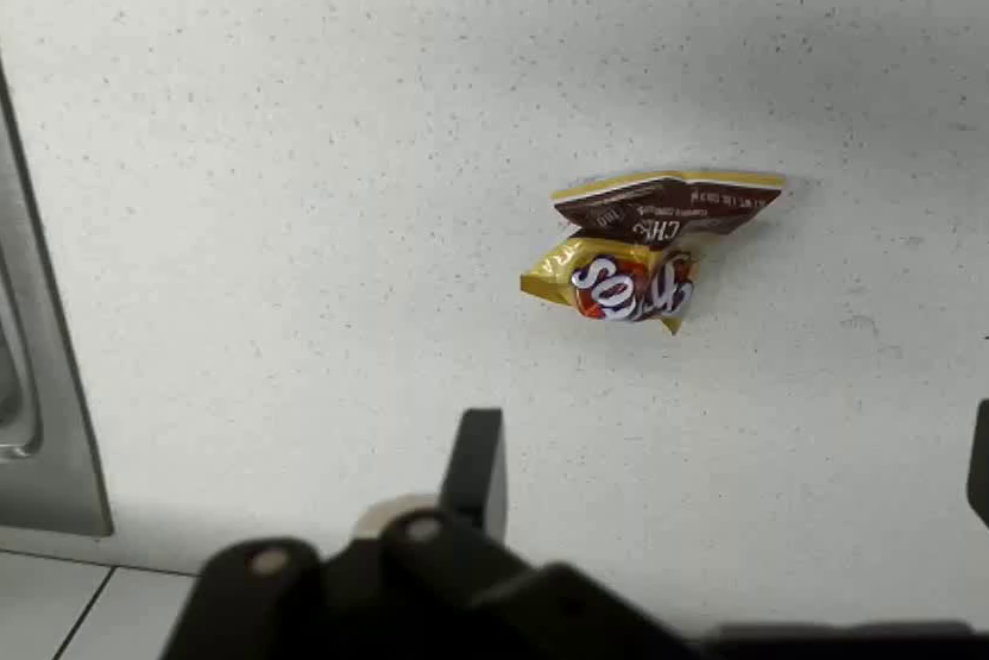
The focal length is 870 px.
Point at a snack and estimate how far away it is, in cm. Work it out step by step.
Position in the image: (622, 270)
Edge pixels: (636, 320), (662, 172)
Size in pixels = √((662 - 636)² + (320 - 172)²) = 150 px
Actual size ≈ 8.5 cm
Depth = focal length × actual size / size in pixels = 870 × 8.5 / 150 = 49.3 cm
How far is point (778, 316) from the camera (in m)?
0.553
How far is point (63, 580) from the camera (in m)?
0.708
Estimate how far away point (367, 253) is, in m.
0.546
